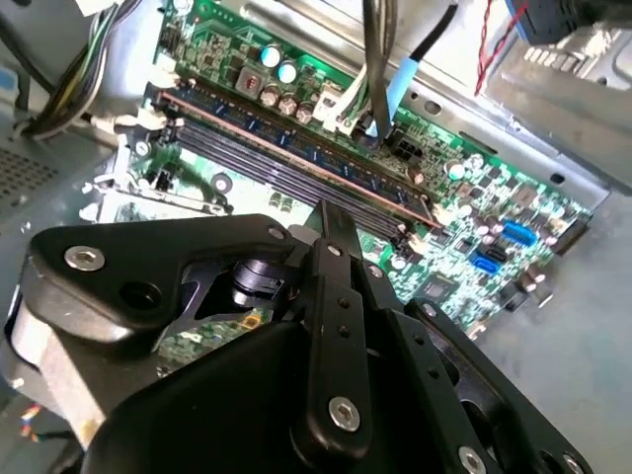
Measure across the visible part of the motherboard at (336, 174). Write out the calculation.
Actual span ~ 23.6 cm
Endpoints: (160, 85), (546, 281)
Span in the image = sqrt((546 - 160)**2 + (281 - 85)**2) = 433 px
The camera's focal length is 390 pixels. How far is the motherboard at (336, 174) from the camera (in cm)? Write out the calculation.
Distance from the camera = focal length * actual span / span in the image = 390 * 23.6 / 433 = 21.3 cm
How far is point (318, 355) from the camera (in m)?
0.071
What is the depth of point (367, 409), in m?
0.065
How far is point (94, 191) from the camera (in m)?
0.193
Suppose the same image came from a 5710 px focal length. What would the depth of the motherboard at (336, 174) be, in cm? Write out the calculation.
Distance from the camera = focal length * actual span / span in the image = 5710 * 23.6 / 433 = 311.2 cm
